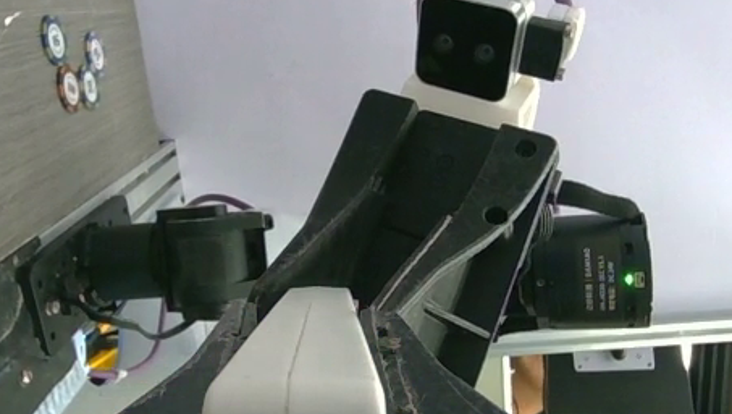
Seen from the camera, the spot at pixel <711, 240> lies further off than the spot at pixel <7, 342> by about 449 mm.
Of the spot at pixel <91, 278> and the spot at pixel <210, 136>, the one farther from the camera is the spot at pixel <210, 136>.
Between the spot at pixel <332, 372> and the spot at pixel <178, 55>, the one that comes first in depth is the spot at pixel <332, 372>.
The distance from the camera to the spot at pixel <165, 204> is 795 mm.
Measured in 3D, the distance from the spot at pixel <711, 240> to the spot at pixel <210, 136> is 637 mm.
